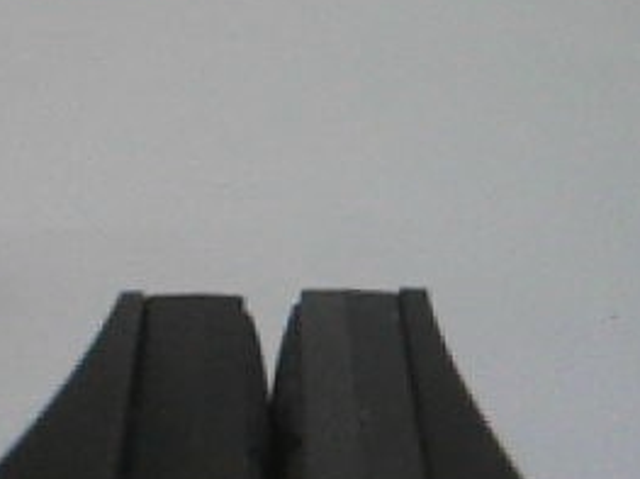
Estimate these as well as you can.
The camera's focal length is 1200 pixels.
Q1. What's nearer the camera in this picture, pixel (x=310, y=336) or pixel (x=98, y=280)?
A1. Of pixel (x=310, y=336) and pixel (x=98, y=280), the one in front from the camera's view is pixel (x=310, y=336).

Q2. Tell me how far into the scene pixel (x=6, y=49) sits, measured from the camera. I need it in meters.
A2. The photo places pixel (x=6, y=49) at a depth of 1.68 m.

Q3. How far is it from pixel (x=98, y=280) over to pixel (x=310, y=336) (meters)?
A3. The direct distance between pixel (x=98, y=280) and pixel (x=310, y=336) works out to 1.23 m.

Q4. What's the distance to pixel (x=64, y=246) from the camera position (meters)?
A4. The camera is separated from pixel (x=64, y=246) by 1.38 m.

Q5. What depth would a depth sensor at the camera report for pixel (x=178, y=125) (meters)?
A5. From the viewpoint of this photo, pixel (x=178, y=125) is 1.53 m away.

